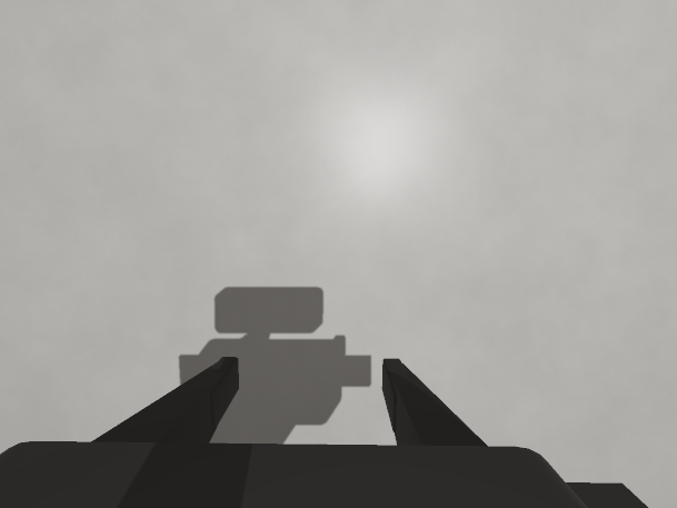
> How far is the spot at (x=90, y=15) from me, looking through this camera? Report lengths in m.
Approximately 0.166 m
> Let me check the distance from the spot at (x=213, y=295) to the spot at (x=18, y=265). Report lengths in m.
Approximately 0.128 m
> How far off is the spot at (x=340, y=32) from whoever took this picture? Report lengths in m.
Approximately 0.172 m
> what is distance of the spot at (x=213, y=295) to the camera
Report lengths in m.
Approximately 0.187 m
